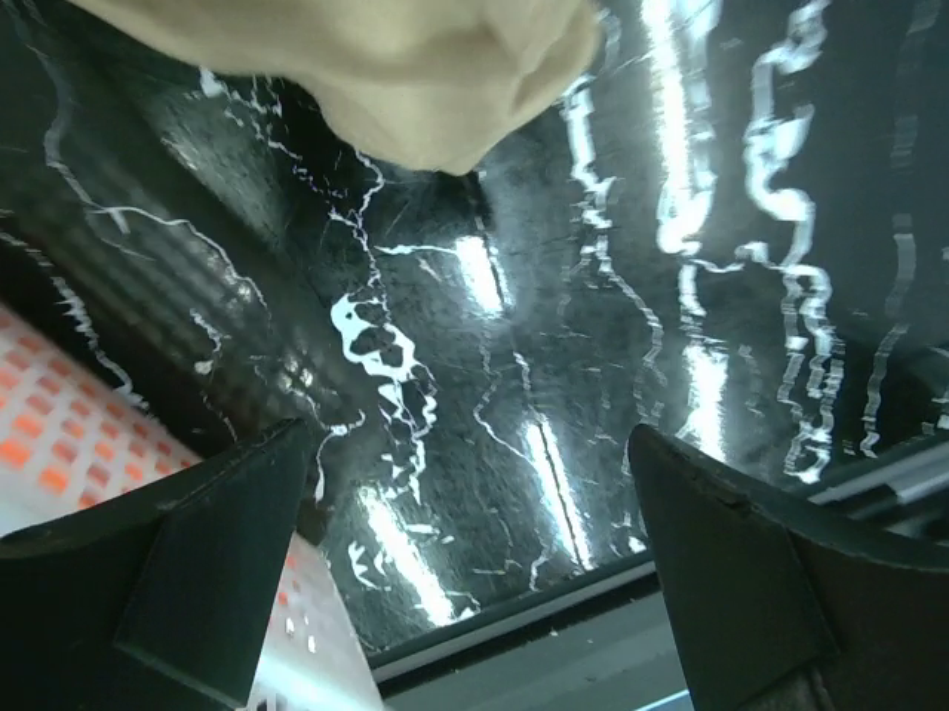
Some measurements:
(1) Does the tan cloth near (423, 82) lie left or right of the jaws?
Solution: Left.
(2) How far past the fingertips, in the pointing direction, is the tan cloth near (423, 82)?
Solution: ~72 mm.
